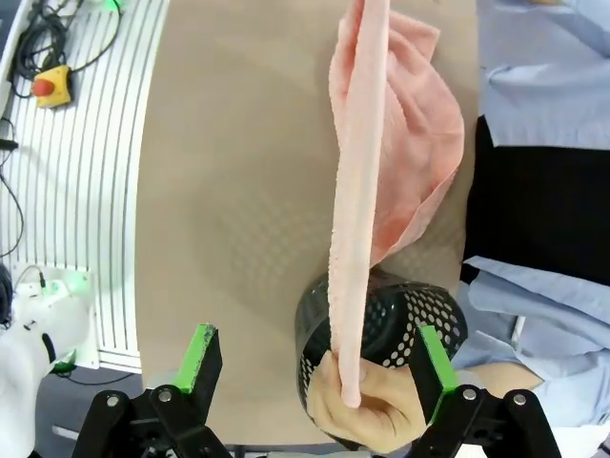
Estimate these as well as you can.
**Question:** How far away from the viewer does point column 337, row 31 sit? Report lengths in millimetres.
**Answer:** about 524 millimetres

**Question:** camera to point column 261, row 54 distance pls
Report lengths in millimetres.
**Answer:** about 512 millimetres

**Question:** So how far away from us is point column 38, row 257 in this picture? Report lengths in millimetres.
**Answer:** about 622 millimetres

